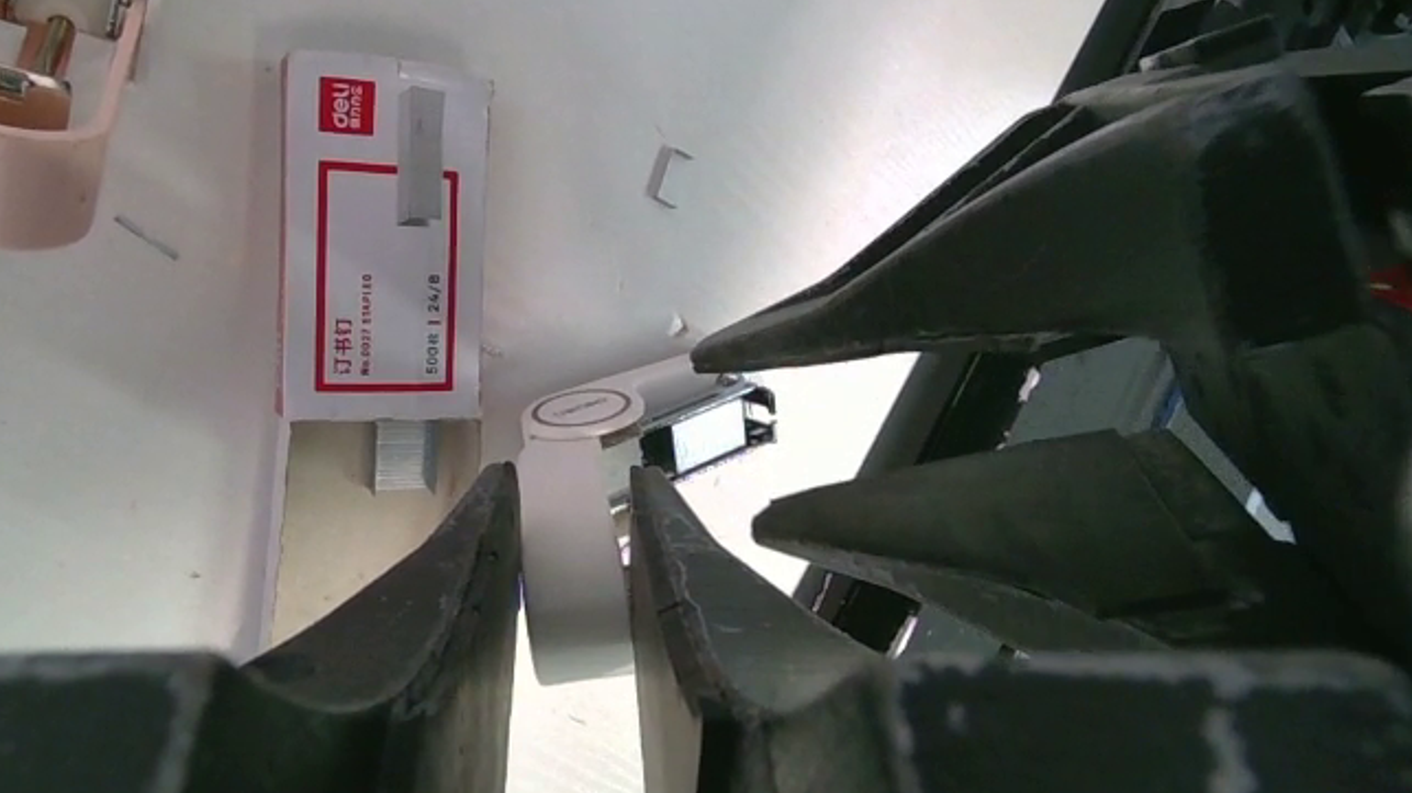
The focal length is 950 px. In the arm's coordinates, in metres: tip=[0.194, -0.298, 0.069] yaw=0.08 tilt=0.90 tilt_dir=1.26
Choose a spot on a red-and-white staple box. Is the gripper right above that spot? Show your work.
Red-and-white staple box: at (374, 260)
Spot straight below the gripper: (574, 487)
Gap right in the image ≈ -0.020 m
Gap up in the image ≈ 0.037 m
Image right, in the arm's axes = (cos(yaw), sin(yaw)) = (cos(0.08), sin(0.08)) = (0.997, 0.080)
Image up, in the arm's axes = (-sin(yaw), cos(yaw)) = (-0.080, 0.997)
Move = gap right * image right + gap up * image up = -0.020 * (0.997, 0.080) + 0.037 * (-0.080, 0.997) = (-0.023, 0.035) m
New position = tip + move = (0.194, -0.298) + (-0.023, 0.035) = (0.171, -0.263) m
Distance to move = sqrt((-0.023)^2 + 0.035^2) = 0.042 m
Lined up (within 0.02 m)? 0.042 >= 0.02, so no
